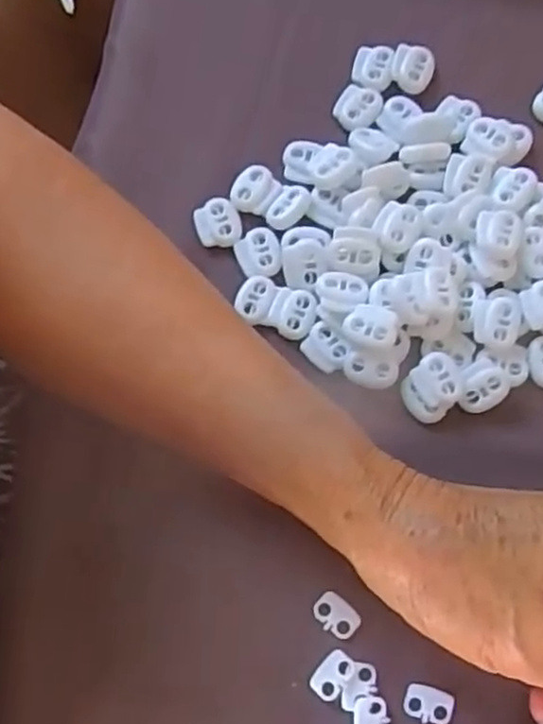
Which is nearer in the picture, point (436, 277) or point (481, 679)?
point (481, 679)

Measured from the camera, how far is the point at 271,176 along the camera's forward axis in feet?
1.07

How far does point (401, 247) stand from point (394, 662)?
6.69 inches

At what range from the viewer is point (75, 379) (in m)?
0.27

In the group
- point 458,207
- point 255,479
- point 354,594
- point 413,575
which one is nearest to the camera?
point 413,575

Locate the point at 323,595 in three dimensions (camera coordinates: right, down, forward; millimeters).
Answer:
(21, 94, 272)

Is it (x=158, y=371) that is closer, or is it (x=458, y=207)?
(x=158, y=371)

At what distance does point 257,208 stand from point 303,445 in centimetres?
13.1

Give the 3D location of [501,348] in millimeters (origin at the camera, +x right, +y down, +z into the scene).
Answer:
(97, -5, 290)

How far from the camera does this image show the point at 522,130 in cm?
32.4

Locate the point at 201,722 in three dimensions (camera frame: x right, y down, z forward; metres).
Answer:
(-0.027, 0.141, 0.263)

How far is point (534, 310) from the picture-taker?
0.963 ft

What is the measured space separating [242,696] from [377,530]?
0.334 feet

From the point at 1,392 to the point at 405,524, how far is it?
0.22 metres

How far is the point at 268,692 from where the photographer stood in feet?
0.87

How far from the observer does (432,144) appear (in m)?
0.32

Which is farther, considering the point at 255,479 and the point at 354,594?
the point at 354,594

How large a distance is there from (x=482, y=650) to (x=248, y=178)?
0.22m

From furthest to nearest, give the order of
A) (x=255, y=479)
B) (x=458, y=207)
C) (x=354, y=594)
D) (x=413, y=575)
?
(x=458, y=207) > (x=354, y=594) > (x=255, y=479) > (x=413, y=575)

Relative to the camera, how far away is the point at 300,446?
0.762ft

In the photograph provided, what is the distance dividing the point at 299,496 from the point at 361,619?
0.07m

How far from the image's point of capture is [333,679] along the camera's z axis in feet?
0.86

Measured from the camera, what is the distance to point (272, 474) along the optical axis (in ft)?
0.78
